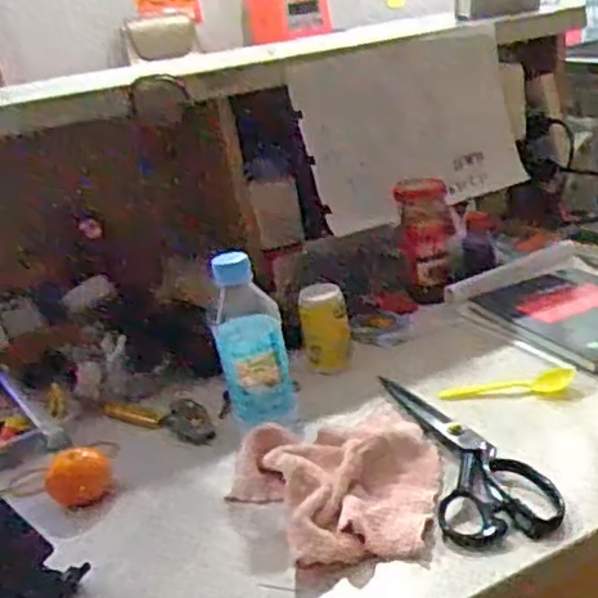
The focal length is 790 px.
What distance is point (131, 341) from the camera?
94.2cm

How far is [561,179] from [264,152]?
43.0 cm

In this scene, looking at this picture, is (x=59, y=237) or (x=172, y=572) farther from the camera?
(x=59, y=237)

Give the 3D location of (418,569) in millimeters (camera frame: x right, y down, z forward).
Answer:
(83, 191, 539)

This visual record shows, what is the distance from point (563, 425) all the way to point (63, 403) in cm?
50.5

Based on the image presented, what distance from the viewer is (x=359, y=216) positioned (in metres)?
1.038

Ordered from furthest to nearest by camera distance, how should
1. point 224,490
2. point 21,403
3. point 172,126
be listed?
point 172,126 > point 21,403 > point 224,490

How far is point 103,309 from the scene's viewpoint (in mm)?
916

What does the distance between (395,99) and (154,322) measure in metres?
0.398

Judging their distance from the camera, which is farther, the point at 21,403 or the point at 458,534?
the point at 21,403

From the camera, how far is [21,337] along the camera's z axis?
85.2cm

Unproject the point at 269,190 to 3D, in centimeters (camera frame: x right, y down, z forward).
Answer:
(-3.1, -12.6, 101.2)

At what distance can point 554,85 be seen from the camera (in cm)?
114.5

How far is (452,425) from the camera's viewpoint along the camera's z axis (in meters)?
0.695

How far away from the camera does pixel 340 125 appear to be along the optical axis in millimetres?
1021

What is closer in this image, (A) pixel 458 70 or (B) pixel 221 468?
(B) pixel 221 468

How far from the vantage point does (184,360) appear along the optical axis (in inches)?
38.96

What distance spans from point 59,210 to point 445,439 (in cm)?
46.8

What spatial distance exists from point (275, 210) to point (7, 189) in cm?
30.7

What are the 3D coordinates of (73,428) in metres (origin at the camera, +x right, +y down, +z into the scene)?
(-0.230, 0.138, 0.864)

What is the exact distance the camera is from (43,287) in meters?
0.876

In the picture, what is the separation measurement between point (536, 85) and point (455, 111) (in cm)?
16.3

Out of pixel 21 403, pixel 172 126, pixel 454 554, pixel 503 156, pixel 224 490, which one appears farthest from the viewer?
pixel 503 156
